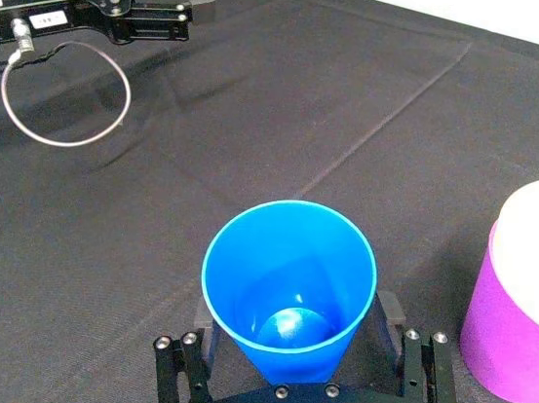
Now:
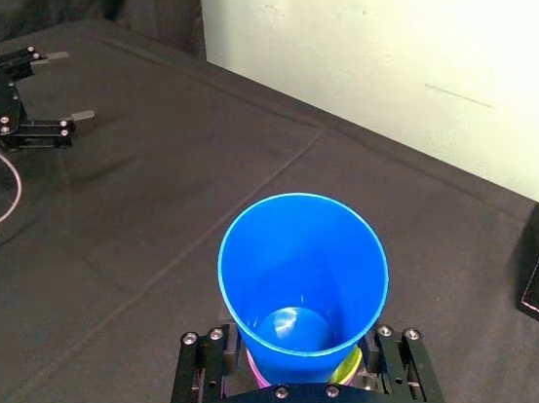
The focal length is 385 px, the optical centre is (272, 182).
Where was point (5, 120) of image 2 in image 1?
[115, 0]
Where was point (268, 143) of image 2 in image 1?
[403, 60]
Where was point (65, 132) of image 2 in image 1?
[183, 17]
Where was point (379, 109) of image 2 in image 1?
hidden
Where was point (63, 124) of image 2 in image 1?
[180, 8]
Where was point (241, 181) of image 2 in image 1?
[377, 99]
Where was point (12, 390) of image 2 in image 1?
[133, 318]
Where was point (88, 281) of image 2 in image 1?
[208, 203]
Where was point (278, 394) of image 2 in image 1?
on the gripper
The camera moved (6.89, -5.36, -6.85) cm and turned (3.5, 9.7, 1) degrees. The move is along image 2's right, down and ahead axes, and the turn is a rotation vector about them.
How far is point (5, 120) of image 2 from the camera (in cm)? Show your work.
Match in image 1: (115, 0)
Lens distortion: small
Without the rotation = (115, 0) rotated by (-3.5, -9.7, -1) degrees = (35, 17)
Shift in y = 17 - 120 = -103 px
Pixels from centre = 17 - 182 = -165 px
Depth = (focal length * move down - pixels from centre * move ahead) / shift = (385 * (-5.36) - (-165) * (-6.85)) / (-103) = (-2063.6 - 1130.25) / (-103) = -3193.85 / (-103) = 31.0 cm
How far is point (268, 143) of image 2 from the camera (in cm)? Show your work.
Match in image 1: (403, 60)
Lens distortion: small
Without the rotation = (403, 60) rotated by (-3.5, -9.7, -1) degrees = (330, 88)
Shift in x = 330 - 268 = 62 px
Pixels from centre = 330 - 272 = 58 px
Depth = (focal length * move right - pixels from centre * move ahead) / shift = (385 * 6.89 - 58 * (-6.85)) / 62 = (2652.65 - (-397.3)) / 62 = 3049.95 / 62 = 49.2 cm
